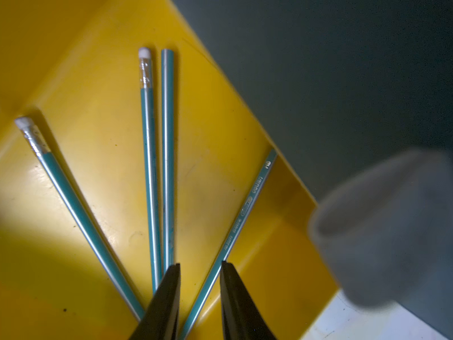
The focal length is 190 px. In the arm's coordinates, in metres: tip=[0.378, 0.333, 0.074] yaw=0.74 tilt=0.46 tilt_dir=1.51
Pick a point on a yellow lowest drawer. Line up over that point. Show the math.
Yellow lowest drawer: pixel (43, 58)
Spot straight below the gripper: (178, 232)
Gap right in the image ≈ -0.069 m
Gap up in the image ≈ 0.100 m
Image right, in the arm's axes = (cos(yaw), sin(yaw)) = (cos(0.74), sin(0.74)) = (0.738, 0.674)
Image up, in the arm's axes = (-sin(yaw), cos(yaw)) = (-0.674, 0.738)
Move = gap right × image right + gap up × image up = -0.069 × (0.738, 0.674) + 0.100 × (-0.674, 0.738) = (-0.118, 0.027) m
Target = tip + move = (0.378, 0.333) + (-0.118, 0.027) = (0.260, 0.360) m
Length of the move = √((-0.118)² + 0.027²) = 0.121 m
Lined up already (within 0.02 m)? 0.121 ≥ 0.02, so no
